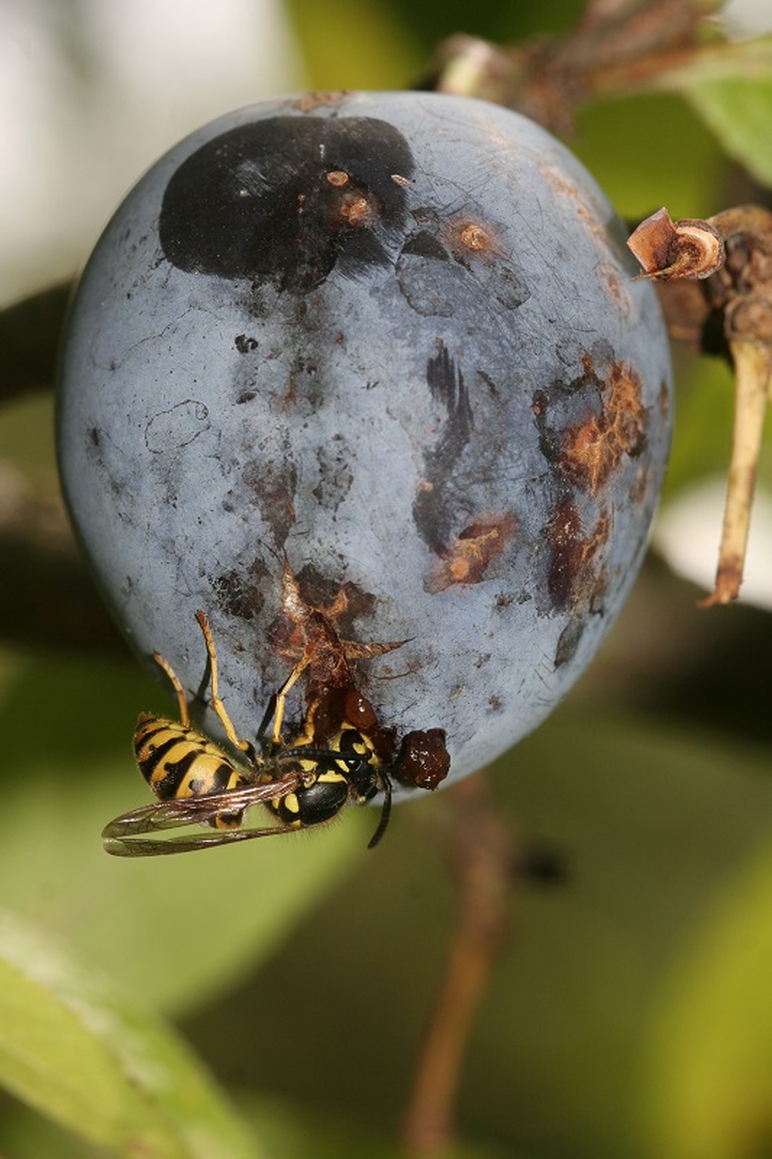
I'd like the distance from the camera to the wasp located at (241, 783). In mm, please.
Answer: Depth: 107 millimetres.
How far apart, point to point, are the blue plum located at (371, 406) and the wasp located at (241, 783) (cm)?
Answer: approx 2.5 centimetres
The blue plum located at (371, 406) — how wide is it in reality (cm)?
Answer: About 3.2 centimetres across.
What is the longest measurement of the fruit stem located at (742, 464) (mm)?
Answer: I'd put the fruit stem located at (742, 464) at 13 millimetres.
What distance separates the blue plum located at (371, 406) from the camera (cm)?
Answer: Roughly 9.2 centimetres.
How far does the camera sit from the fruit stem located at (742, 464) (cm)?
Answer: The camera is 10.0 centimetres from the fruit stem located at (742, 464).
